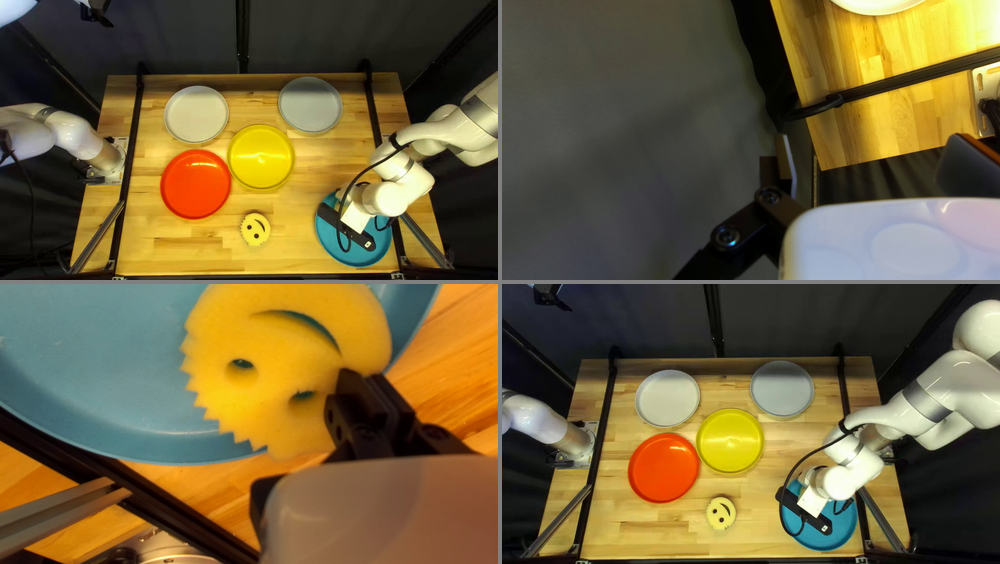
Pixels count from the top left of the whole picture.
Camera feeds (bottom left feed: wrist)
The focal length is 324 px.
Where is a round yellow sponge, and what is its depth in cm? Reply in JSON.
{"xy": [278, 351], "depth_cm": 14.6}
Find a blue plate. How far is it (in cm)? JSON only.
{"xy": [90, 357], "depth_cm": 18.7}
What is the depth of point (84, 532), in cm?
29.3
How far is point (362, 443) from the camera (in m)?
0.106
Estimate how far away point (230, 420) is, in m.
0.172
